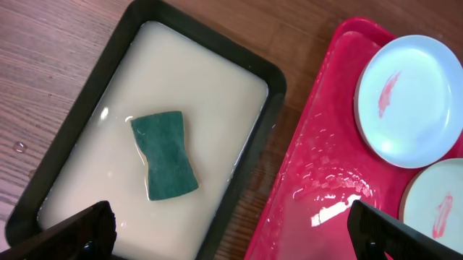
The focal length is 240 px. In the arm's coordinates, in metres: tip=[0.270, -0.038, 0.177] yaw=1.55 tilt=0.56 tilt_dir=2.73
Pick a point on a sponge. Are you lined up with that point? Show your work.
Sponge: pixel (164, 154)
Where the gripper would land: (193, 168)
Error right in the picture ≈ -0.032 m
Error up in the picture ≈ 0.016 m
Picture right, in the arm's axes = (cos(yaw), sin(yaw)) = (cos(1.55), sin(1.55)) = (0.021, 1.000)
Picture up, in the arm's axes = (-sin(yaw), cos(yaw)) = (-1.000, 0.021)
Move = error right * picture right + error up * picture up = -0.032 * (0.021, 1.000) + 0.016 * (-1.000, 0.021) = (-0.017, -0.032) m
Goal = tip + move = (0.270, -0.038) + (-0.017, -0.032) = (0.253, -0.070) m
Distance to move = sqrt((-0.017)^2 + (-0.032)^2) = 0.036 m
Lined up (within 0.02 m)? 0.036 >= 0.02, so no
